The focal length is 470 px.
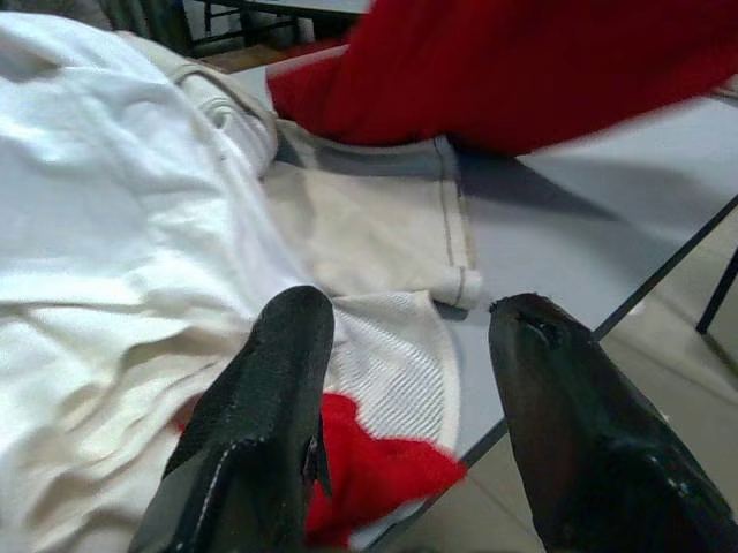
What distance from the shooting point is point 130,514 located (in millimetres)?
146

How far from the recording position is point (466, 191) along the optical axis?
0.389 metres

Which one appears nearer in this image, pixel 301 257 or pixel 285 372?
pixel 285 372

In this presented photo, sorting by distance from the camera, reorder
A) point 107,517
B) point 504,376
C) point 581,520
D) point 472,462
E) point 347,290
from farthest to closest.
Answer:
point 347,290, point 472,462, point 107,517, point 504,376, point 581,520

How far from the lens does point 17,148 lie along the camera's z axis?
0.224 metres

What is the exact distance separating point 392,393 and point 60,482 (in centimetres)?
13.8

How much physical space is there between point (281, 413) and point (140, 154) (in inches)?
9.17

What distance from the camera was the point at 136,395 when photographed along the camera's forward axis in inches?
6.81

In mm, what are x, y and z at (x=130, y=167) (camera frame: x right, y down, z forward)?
(-128, -59, 243)

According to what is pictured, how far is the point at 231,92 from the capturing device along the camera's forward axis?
348 mm

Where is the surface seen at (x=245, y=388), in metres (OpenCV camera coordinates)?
(-0.018, 0.015, 0.065)

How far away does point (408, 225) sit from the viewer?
0.342m

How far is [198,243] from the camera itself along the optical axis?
0.236 m

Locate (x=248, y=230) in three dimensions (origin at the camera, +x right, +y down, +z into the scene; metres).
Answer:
(-0.068, -0.026, 0.251)

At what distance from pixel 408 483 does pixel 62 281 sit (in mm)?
180

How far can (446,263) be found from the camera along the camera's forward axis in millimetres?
305

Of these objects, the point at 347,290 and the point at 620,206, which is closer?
the point at 347,290

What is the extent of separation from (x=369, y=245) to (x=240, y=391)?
0.825ft

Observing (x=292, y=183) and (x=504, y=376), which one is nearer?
(x=504, y=376)

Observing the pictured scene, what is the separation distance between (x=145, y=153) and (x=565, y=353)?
247mm

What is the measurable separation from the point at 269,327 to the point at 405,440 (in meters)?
0.130

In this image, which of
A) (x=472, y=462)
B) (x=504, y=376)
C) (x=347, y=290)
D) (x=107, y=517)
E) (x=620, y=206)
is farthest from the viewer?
(x=620, y=206)

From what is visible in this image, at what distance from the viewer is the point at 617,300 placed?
28.7cm
